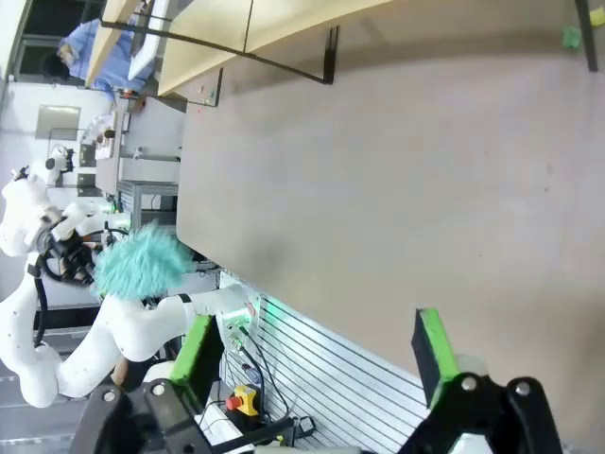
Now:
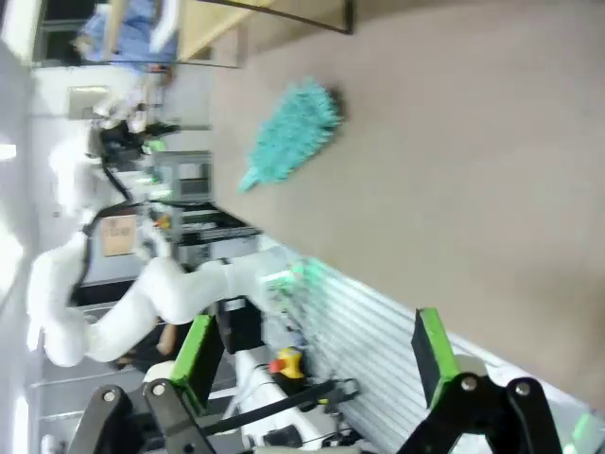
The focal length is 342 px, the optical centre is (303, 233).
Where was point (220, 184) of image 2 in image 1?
[185, 219]
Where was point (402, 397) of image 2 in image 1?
[358, 433]
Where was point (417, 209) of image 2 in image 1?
[378, 254]
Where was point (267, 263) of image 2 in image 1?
[226, 301]
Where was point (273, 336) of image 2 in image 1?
[229, 373]
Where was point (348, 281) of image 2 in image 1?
[306, 321]
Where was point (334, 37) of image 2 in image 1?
[311, 85]
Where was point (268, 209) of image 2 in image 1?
[232, 247]
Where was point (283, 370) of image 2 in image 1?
[238, 407]
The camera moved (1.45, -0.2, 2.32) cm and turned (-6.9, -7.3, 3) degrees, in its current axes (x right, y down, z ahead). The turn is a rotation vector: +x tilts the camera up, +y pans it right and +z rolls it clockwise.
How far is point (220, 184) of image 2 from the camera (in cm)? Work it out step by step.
Same point in image 1: (185, 219)
Lens distortion: small
Without the rotation = (185, 219) rotated by (6.9, 7.3, -3) degrees = (229, 183)
Disparity in x = 229 - 220 = 9 px, too small to triangulate
Depth: about 98.7 cm
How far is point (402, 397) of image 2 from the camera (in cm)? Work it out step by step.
Same point in image 1: (358, 433)
Lens distortion: too large to triangulate
Depth: about 66.3 cm
